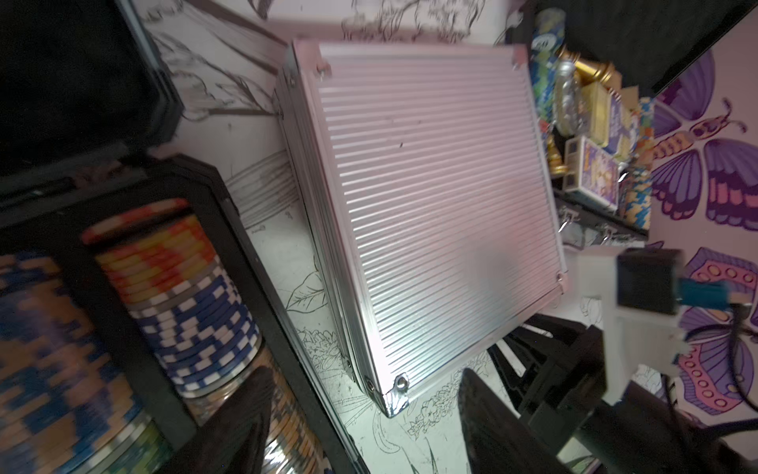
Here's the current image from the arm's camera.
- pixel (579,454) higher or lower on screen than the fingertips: lower
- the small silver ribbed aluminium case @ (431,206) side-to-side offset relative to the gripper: right 4 cm
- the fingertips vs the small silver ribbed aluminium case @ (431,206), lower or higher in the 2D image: lower
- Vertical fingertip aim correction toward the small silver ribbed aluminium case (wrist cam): up
